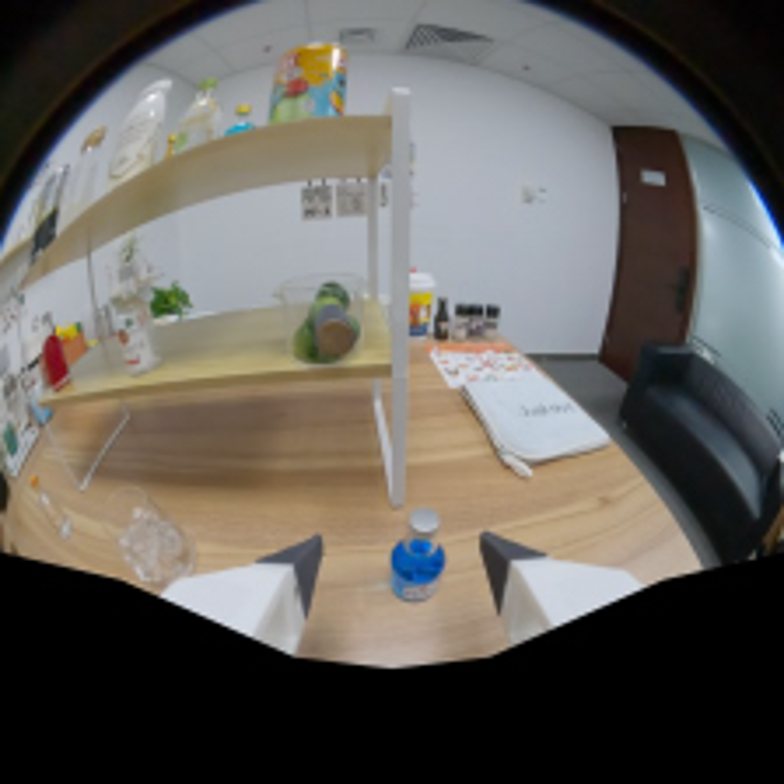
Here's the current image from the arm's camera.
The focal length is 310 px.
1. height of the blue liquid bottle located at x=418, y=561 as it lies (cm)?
I'd say 10.0 cm.
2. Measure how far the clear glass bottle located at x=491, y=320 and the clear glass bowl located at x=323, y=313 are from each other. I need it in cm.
approx 60.2 cm
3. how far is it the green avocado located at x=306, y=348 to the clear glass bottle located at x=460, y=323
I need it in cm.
Straight line: 53.9 cm.
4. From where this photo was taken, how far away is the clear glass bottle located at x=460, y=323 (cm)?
Depth: 67.9 cm.
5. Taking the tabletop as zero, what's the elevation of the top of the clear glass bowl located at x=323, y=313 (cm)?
Its top is 21.4 cm up.
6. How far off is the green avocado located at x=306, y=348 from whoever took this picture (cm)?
Somewhere near 20.2 cm.
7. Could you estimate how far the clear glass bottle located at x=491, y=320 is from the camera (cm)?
About 68.3 cm from the camera.
